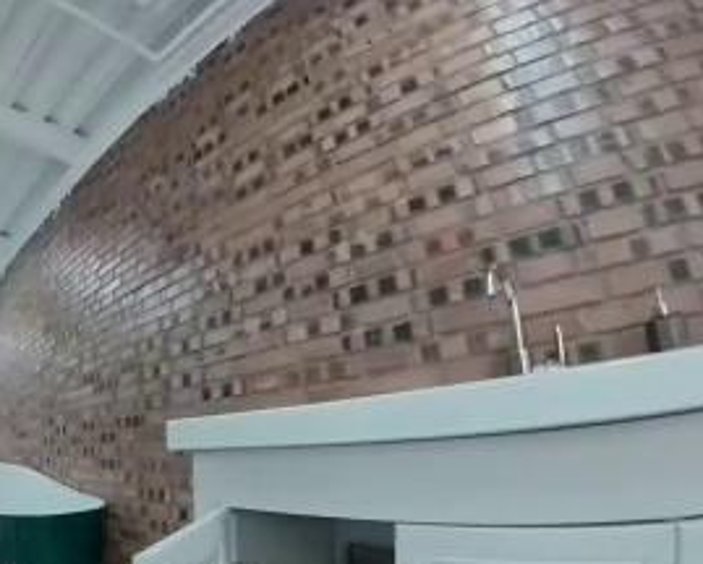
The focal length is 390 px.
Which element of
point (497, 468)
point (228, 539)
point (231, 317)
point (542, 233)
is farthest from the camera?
point (231, 317)

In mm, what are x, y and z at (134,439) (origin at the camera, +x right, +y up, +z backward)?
(-819, -605, -1286)

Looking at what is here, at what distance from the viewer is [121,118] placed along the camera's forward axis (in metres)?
1.979

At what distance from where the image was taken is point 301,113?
1.329 metres

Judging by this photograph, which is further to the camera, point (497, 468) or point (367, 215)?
point (367, 215)

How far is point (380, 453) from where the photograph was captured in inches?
17.43

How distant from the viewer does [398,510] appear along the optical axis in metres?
0.415

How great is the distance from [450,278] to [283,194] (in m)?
0.590

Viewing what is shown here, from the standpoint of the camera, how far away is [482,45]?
109.3 cm

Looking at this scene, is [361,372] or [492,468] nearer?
[492,468]

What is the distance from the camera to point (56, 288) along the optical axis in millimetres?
1927

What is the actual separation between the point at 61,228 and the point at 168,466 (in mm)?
1826

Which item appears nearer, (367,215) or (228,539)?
(228,539)

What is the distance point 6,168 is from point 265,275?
2661 millimetres

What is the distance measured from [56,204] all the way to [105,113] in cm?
71.2

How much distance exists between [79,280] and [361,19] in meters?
1.775

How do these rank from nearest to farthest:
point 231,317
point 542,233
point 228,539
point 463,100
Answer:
point 228,539 → point 542,233 → point 463,100 → point 231,317

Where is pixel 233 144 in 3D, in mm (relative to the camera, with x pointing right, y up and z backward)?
(-408, 525, -1448)

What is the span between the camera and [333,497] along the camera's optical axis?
452mm

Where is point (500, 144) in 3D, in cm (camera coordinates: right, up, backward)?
(36.3, 32.9, -99.9)

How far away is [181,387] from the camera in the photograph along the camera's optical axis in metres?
1.247

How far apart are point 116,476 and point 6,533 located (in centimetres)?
51.0

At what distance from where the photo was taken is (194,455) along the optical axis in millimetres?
562
